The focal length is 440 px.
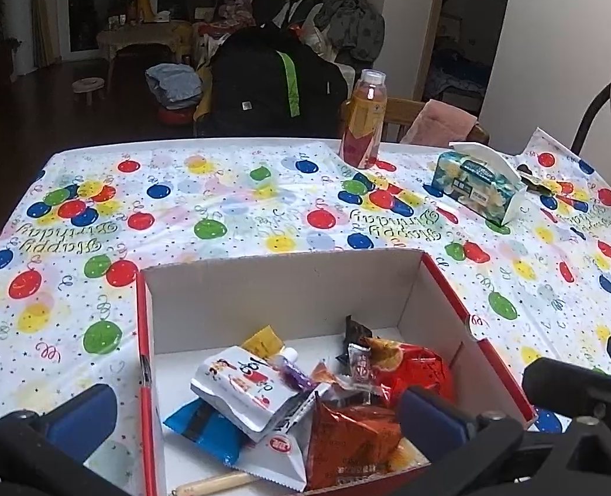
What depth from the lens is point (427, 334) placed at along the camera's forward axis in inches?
16.93

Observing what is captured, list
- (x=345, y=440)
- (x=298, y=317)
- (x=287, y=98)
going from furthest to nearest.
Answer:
(x=287, y=98) > (x=298, y=317) > (x=345, y=440)

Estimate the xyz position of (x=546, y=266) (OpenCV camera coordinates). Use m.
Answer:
(0.404, 0.022, 0.649)

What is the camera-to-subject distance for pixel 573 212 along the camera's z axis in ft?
2.71

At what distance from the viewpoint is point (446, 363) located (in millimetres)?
395

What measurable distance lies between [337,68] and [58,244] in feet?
6.42

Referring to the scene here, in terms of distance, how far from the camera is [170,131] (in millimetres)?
2620

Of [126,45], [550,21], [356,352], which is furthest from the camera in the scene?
[126,45]

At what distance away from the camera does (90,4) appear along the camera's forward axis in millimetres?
3989

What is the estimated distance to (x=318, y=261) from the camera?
0.41 metres

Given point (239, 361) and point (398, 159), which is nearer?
point (239, 361)

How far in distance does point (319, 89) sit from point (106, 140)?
4.386 feet

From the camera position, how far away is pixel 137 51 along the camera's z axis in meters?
3.24

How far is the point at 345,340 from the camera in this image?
435 millimetres

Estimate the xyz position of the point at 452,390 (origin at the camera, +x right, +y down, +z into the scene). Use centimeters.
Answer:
(13.4, 12.5, 36.2)

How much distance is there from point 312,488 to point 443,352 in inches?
7.25

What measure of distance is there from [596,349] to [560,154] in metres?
0.59

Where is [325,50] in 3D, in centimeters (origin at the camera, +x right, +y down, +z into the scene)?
(13.0, -108.9, 223.3)

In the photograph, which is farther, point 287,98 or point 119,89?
point 119,89

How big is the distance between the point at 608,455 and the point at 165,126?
2.94 metres

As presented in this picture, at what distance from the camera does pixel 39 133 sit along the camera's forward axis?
8.225ft

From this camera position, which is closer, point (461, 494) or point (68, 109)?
point (461, 494)

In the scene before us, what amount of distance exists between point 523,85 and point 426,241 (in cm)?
99.0
